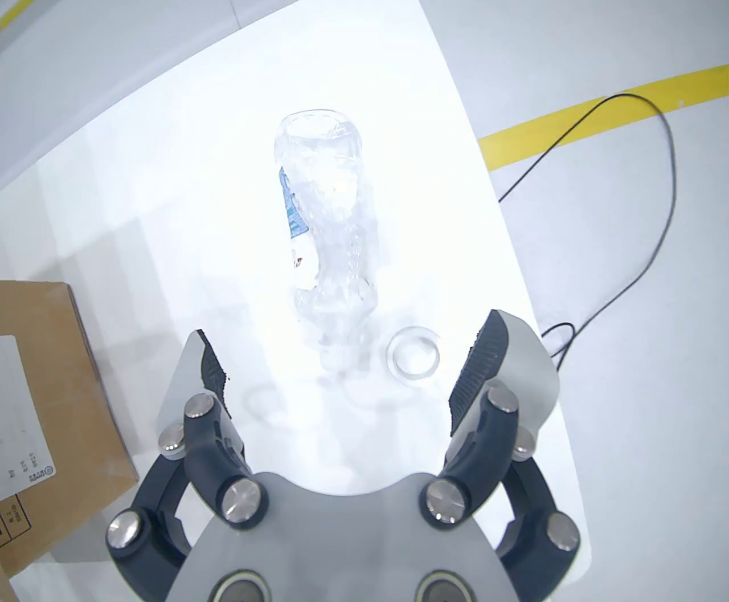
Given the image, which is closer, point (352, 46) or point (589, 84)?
point (352, 46)

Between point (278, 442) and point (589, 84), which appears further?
point (589, 84)

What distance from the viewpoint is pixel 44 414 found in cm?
22.9

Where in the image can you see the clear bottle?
(324, 227)

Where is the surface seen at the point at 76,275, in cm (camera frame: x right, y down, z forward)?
(-28.6, -3.4, 27.9)

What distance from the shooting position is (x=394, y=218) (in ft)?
0.750

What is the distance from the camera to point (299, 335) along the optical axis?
249 millimetres

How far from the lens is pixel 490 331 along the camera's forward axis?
95 millimetres

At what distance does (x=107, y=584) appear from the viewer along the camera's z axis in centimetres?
31.9

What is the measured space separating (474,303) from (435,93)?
0.180 metres

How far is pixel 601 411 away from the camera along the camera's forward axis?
0.770 metres

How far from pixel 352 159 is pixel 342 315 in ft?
0.341

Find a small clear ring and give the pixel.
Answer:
[413, 353]

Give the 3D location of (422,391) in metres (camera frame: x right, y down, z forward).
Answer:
(0.062, 0.075, 0.236)

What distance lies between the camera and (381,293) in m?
0.234

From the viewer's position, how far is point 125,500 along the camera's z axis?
300 mm

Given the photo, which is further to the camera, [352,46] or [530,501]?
[352,46]

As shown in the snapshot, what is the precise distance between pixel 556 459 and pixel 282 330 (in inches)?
10.34

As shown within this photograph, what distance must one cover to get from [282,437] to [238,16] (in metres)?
1.287
